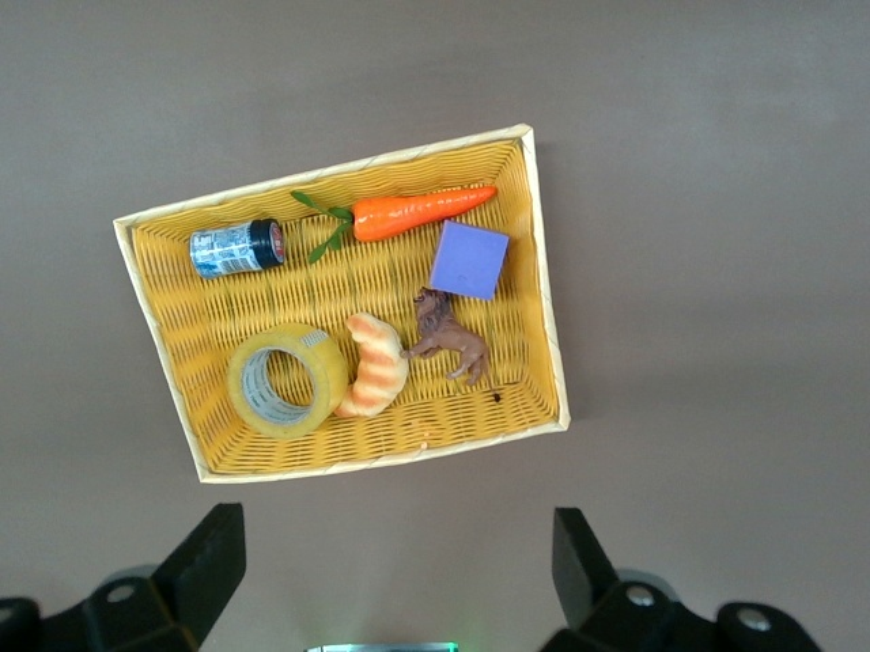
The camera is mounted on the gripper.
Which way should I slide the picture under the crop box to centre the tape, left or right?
Right.
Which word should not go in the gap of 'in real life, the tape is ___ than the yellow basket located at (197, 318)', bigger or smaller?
Bigger.
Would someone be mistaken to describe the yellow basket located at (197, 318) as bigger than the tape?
No.
